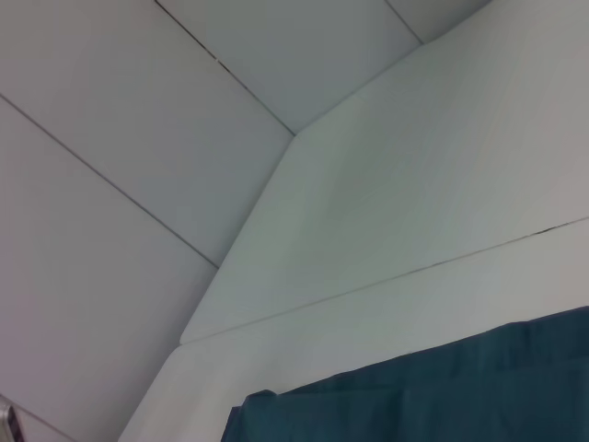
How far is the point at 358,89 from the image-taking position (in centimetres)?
117.5

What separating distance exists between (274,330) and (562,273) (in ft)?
1.317

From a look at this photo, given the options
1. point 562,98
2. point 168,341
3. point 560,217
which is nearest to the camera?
point 560,217

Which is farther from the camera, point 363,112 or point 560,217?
point 363,112

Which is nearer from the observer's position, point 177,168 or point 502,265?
point 502,265

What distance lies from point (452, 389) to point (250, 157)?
0.916m

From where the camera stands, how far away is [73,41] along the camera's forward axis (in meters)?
1.079

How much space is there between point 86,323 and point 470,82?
2.451ft

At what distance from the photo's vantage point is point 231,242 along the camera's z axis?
118.8 cm

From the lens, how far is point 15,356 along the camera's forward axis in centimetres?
91.8

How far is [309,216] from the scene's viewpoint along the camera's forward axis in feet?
2.991

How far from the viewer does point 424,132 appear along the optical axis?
0.786m

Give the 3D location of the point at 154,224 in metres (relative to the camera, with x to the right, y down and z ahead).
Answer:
(-0.287, 0.002, 1.098)

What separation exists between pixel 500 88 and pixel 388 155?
186 mm

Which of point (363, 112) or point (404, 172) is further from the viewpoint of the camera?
point (363, 112)

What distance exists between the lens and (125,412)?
0.991m

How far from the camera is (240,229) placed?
1208 millimetres

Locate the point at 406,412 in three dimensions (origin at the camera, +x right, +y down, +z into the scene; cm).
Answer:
(8.3, 14.8, 43.8)

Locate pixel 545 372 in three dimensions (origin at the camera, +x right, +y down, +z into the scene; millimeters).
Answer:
(159, 97, 366)

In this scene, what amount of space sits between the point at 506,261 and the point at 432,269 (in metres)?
0.088

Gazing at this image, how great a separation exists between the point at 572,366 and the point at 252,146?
996 mm

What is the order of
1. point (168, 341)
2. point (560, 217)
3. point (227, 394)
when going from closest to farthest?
1. point (560, 217)
2. point (227, 394)
3. point (168, 341)

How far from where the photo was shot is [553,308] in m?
0.407
